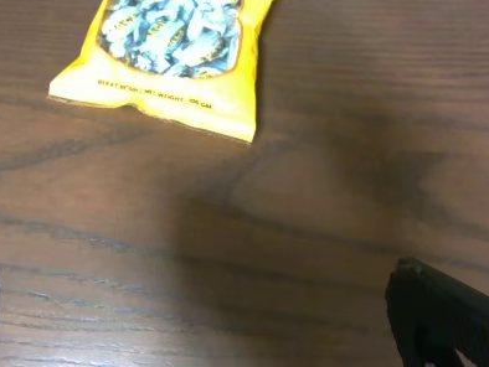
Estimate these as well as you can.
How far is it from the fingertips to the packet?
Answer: 14.0 centimetres
